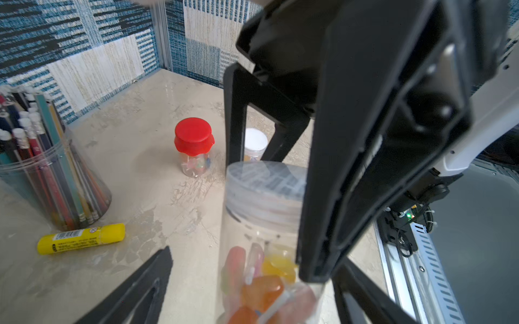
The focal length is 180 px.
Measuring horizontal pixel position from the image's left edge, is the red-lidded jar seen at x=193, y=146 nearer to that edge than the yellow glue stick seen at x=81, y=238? no
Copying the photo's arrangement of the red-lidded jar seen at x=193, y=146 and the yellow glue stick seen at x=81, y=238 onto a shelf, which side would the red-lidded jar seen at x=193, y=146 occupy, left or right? right
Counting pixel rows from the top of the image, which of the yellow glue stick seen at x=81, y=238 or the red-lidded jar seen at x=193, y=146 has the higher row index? the yellow glue stick
